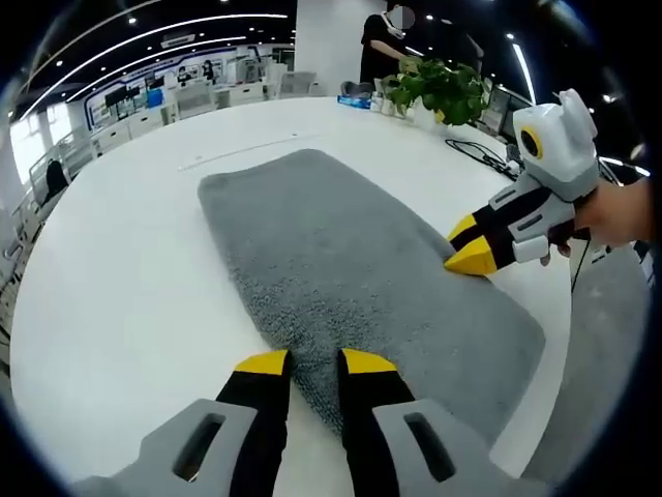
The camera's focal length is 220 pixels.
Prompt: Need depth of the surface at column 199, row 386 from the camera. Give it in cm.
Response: About 10.4 centimeters

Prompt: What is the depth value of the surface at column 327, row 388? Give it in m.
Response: About 0.106 meters

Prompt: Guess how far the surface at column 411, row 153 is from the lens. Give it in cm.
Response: About 41.2 centimeters

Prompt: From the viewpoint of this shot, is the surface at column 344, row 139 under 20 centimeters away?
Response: No

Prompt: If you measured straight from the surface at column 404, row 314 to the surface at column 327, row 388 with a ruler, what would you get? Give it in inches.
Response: About 2.8 inches

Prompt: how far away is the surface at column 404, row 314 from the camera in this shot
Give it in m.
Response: About 0.139 meters

